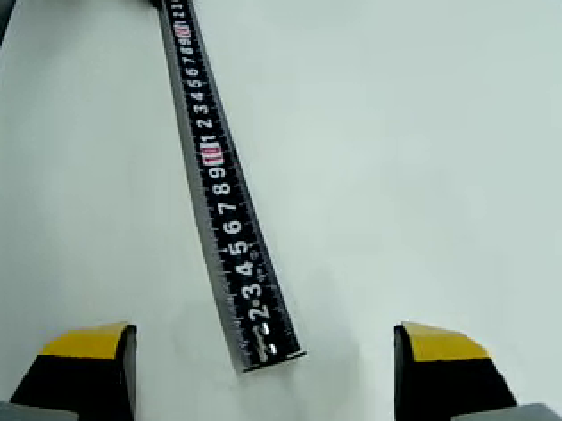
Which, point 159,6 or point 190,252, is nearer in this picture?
point 190,252

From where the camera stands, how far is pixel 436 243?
0.597ft

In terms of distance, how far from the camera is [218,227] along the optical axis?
0.558 ft

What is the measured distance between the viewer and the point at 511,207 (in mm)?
191

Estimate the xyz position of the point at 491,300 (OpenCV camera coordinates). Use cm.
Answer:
(10.8, 5.0, 17.0)

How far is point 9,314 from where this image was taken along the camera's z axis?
0.153 metres

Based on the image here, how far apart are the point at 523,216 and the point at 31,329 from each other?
0.271 m

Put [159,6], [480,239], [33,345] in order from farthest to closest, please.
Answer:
1. [159,6]
2. [480,239]
3. [33,345]

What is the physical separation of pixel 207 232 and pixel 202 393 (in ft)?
0.245

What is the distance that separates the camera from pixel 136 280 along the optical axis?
0.167 meters

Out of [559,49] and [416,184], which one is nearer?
[416,184]

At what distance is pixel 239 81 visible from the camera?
21.7cm

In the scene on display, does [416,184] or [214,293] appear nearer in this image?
[214,293]

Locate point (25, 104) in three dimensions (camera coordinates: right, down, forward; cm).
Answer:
(-17.1, -6.6, 20.4)

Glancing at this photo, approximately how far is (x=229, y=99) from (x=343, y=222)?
96mm

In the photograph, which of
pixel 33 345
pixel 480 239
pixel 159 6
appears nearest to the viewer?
pixel 33 345

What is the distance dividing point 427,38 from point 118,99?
8.63 inches

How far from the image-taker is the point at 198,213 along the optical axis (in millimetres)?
182

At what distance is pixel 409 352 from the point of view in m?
0.091

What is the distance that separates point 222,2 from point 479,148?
207 mm

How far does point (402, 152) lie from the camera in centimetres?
20.2

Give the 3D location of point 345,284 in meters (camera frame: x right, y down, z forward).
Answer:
(0.030, 0.035, 0.173)

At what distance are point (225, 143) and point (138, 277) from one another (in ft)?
0.262
